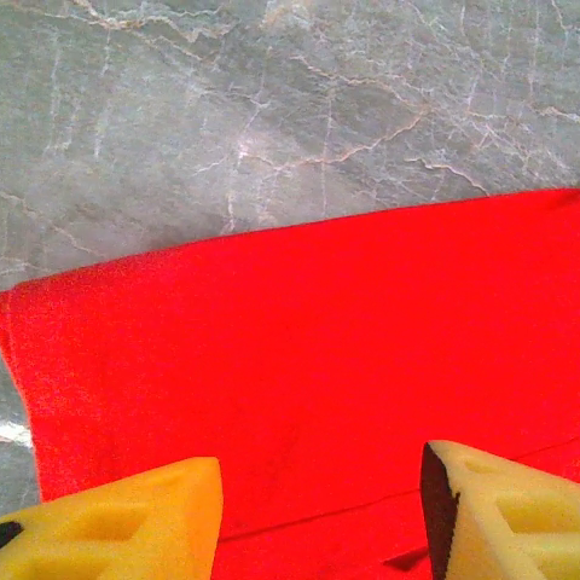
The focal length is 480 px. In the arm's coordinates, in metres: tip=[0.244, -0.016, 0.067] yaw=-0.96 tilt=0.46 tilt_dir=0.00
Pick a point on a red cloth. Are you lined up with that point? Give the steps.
Red cloth: pixel (526, 326)
Going straight down, the gripper lands at: (273, 391)
Error right in the image ~ 0.089 m
Error up in the image ~ 0.016 m
Image right, in the arm's axes = (cos(yaw), sin(yaw)) = (cos(-0.96), sin(-0.96)) = (0.574, -0.819)
Image up, in the arm's axes = (-sin(yaw), cos(yaw)) = (0.819, 0.574)
Move = error right * image right + error up * image up = 0.089 * (0.574, -0.819) + 0.016 * (0.819, 0.574) = (0.064, -0.064) m
New position = tip + move = (0.244, -0.016) + (0.064, -0.064) = (0.308, -0.080) m
Distance to move = sqrt(0.064**2 + (-0.064)**2) = 0.091 m
Lined up (within 0.02 m)? 0.091 >= 0.02, so no
